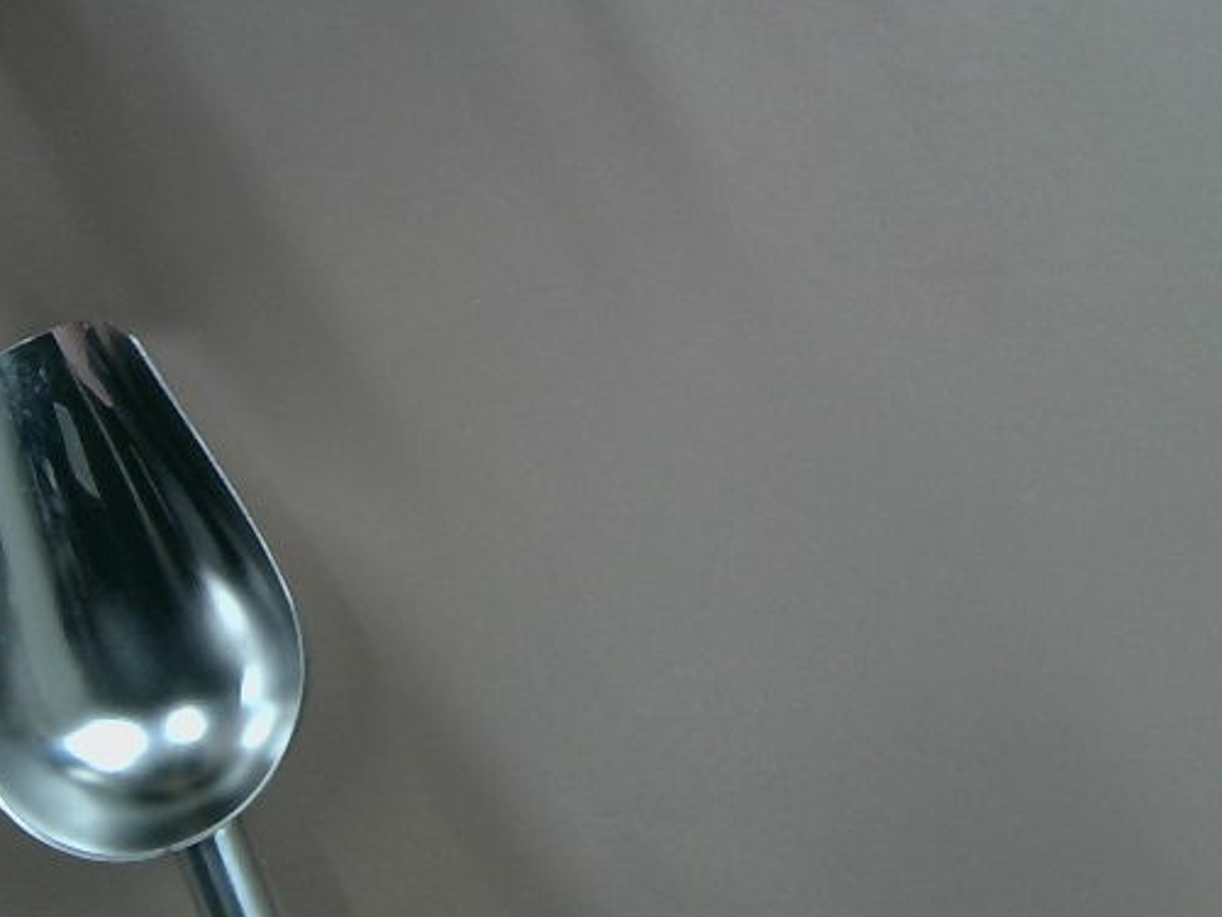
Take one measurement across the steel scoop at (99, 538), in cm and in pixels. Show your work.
Real size ~ 14.8 cm
Edges: (57, 326), (163, 853)
Size in the image = sqrt((163 - 57)**2 + (853 - 326)**2) = 538 px
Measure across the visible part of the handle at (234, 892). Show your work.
Real size ~ 1.7 cm
Edges: (199, 906), (263, 881)
Size in the image = sqrt((263 - 199)**2 + (906 - 881)**2) = 69 px
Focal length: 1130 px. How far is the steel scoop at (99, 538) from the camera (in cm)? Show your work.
Distance = focal length * real size / size in the image = 1130 * 14.8 / 538 = 31.1 cm
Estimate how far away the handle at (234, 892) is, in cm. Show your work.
Distance = focal length * real size / size in the image = 1130 * 1.7 / 69 = 27.8 cm
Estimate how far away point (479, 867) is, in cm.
35.3
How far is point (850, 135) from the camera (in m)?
0.334
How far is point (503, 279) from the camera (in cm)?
33.6
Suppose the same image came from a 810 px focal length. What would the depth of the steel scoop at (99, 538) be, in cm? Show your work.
Distance = focal length * real size / size in the image = 810 * 14.8 / 538 = 22.3 cm
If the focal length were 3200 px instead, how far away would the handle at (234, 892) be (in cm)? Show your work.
Distance = focal length * real size / size in the image = 3200 * 1.7 / 69 = 78.8 cm
